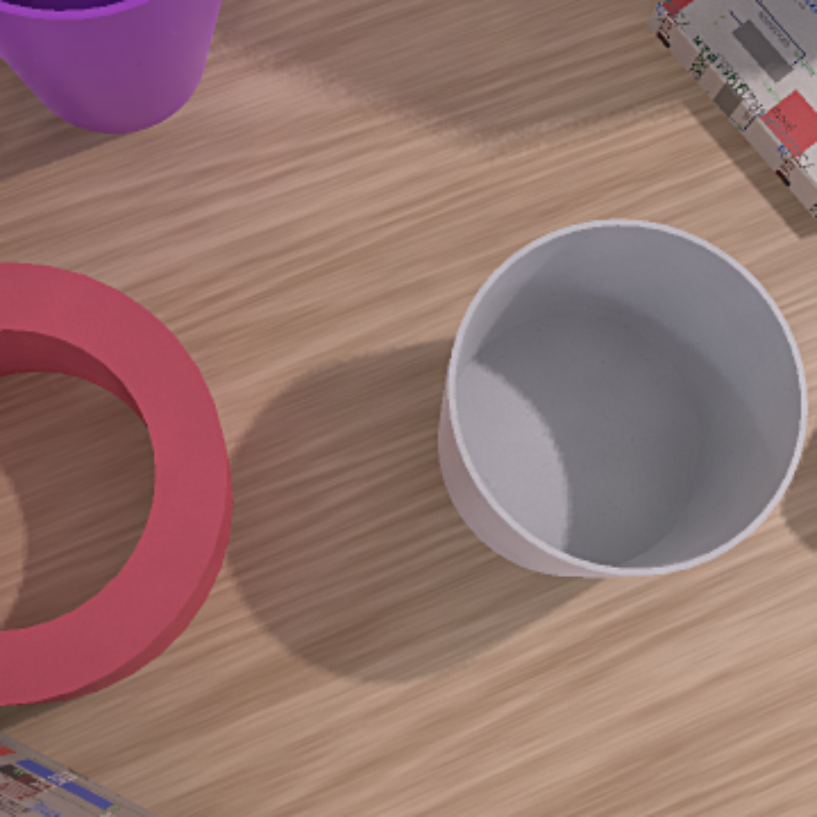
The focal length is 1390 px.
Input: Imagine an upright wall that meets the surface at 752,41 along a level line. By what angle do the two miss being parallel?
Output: 90°.
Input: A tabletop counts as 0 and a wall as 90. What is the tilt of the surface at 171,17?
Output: 82°.
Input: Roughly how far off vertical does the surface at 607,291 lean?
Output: 5°.
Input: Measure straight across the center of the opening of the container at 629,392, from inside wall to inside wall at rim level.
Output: 0.085 metres.
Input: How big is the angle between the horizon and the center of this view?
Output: 77°.
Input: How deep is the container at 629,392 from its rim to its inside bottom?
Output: 0.065 metres.
